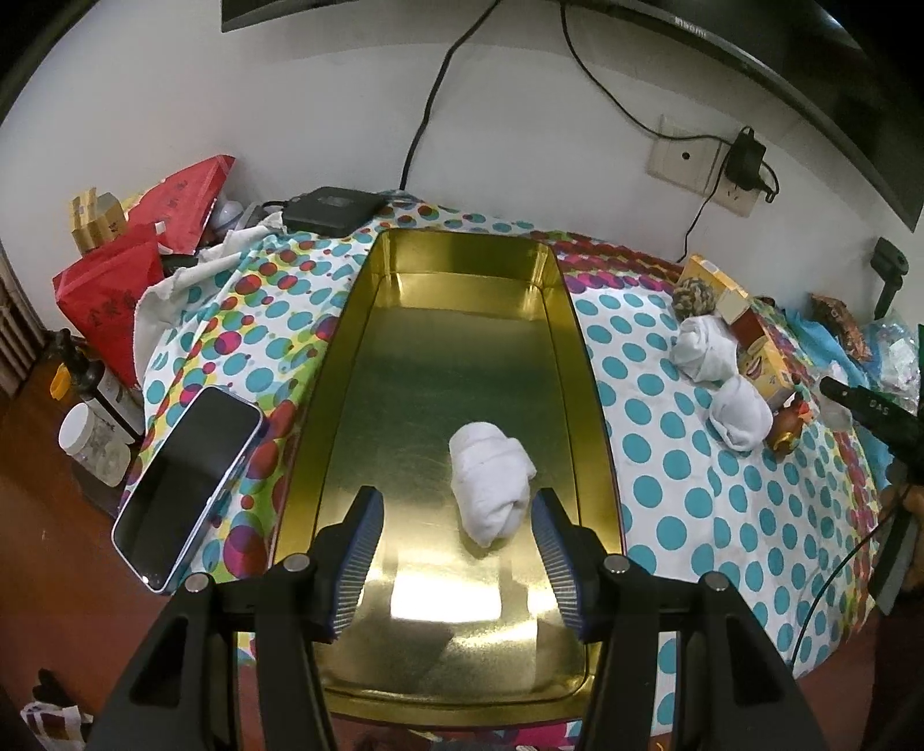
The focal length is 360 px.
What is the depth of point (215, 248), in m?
0.325
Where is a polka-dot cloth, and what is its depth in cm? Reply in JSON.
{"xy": [692, 474], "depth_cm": 22.1}
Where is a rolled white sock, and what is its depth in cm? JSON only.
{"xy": [490, 484], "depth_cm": 16.0}
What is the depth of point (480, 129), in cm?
34.0
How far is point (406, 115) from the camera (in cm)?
33.6
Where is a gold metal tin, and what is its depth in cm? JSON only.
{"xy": [405, 276], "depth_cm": 32.2}
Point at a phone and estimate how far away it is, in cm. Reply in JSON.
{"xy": [184, 484], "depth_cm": 18.1}
